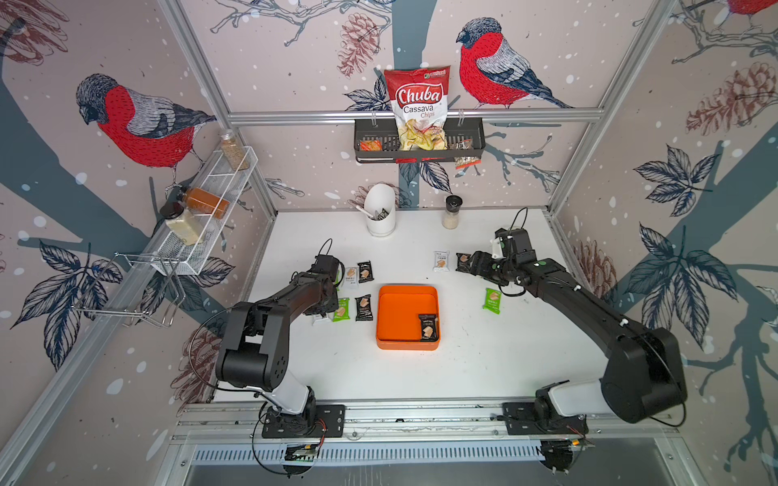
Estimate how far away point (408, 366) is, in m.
0.836
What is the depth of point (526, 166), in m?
1.157
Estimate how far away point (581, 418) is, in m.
0.739
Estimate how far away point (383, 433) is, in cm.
73.6
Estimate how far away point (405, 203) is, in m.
1.260
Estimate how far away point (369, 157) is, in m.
0.913
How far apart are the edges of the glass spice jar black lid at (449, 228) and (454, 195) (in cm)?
13.5
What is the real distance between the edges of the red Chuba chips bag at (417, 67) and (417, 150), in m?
0.220
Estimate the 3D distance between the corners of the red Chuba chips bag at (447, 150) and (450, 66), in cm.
22.5
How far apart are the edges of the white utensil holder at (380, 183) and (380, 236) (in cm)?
19.6
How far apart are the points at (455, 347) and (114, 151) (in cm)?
94.4
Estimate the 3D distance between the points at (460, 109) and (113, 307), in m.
0.979
